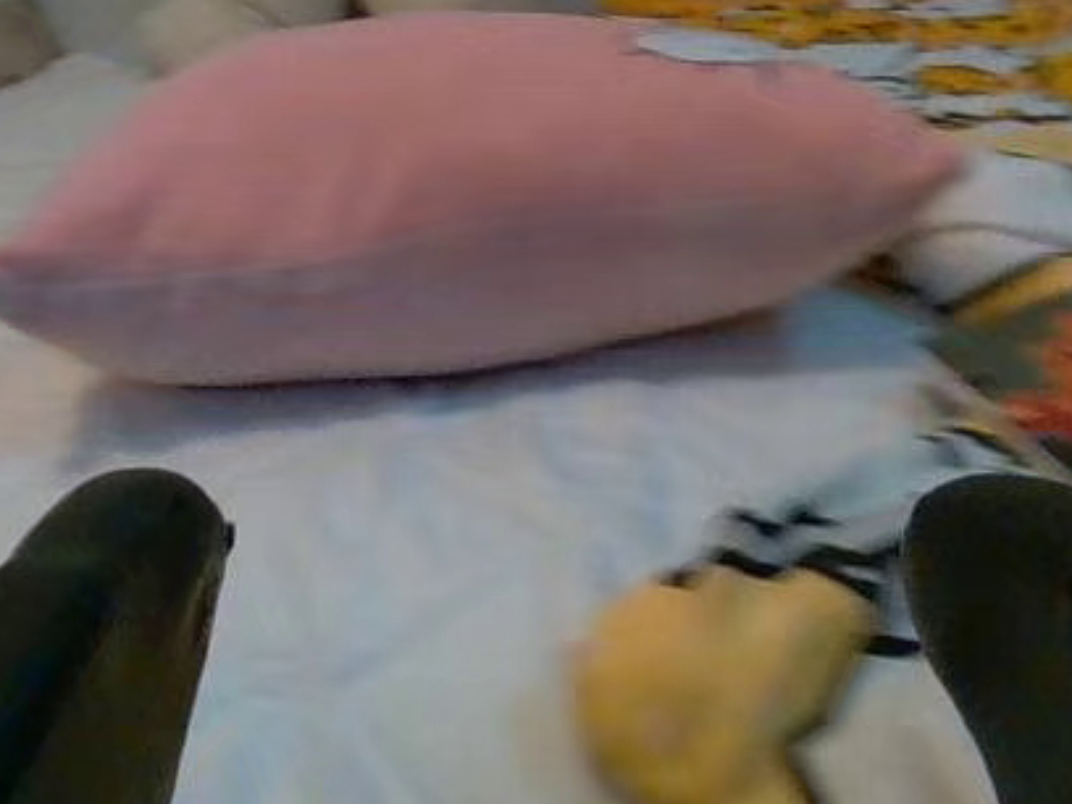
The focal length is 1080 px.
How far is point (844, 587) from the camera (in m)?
0.284
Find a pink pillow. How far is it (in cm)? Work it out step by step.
Location: (405, 193)
Edges: (20, 234), (943, 141)
Span in pixels = √((943 - 20)² + (234 - 141)²) = 928 px
Real span ≈ 34.8 cm
Distance from the camera = focal length × real span / span in pixels = 1080 × 34.8 / 928 = 40.5 cm
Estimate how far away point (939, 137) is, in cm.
40.5
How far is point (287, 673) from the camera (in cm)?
33.2
